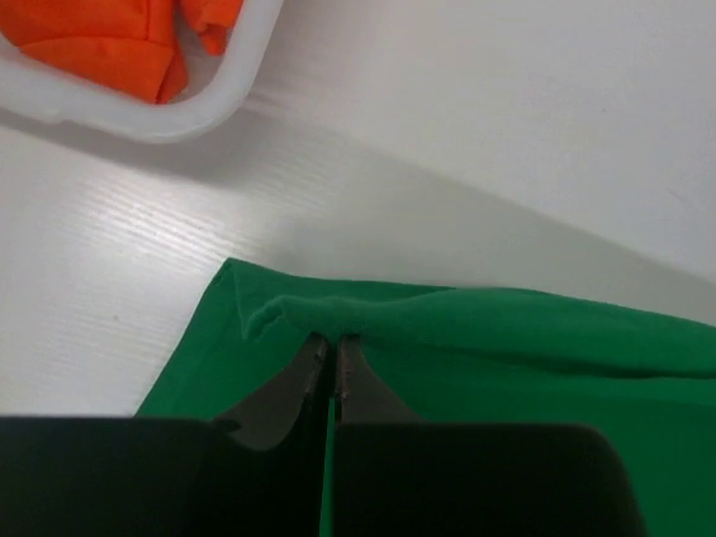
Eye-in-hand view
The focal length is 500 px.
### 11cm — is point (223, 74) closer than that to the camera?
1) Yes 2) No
2

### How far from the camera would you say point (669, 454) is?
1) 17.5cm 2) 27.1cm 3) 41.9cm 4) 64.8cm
2

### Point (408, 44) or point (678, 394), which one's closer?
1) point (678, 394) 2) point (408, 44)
1

